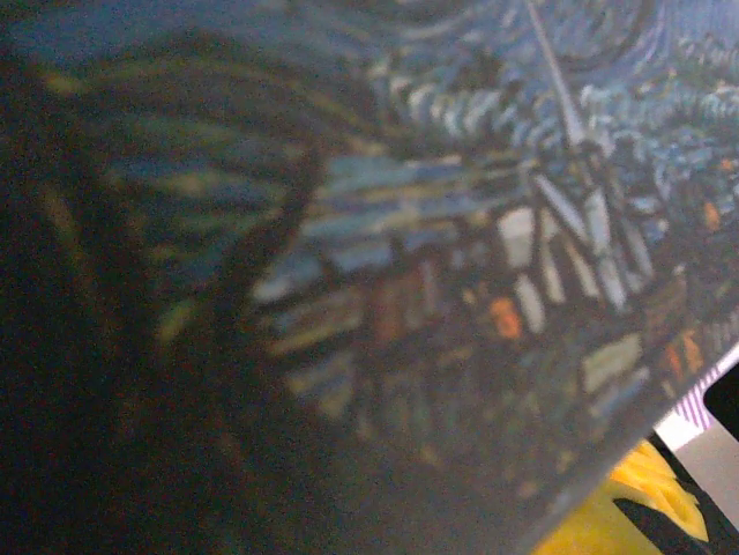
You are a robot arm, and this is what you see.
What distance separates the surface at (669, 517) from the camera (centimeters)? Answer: approx. 10.6 cm
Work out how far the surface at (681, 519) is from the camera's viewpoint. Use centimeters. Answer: approx. 10.9 cm
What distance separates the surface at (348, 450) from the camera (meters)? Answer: approx. 0.040 m
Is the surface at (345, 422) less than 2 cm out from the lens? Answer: no
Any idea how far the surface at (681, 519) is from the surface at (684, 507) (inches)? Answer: approx. 0.3 in
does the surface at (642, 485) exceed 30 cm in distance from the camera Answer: no
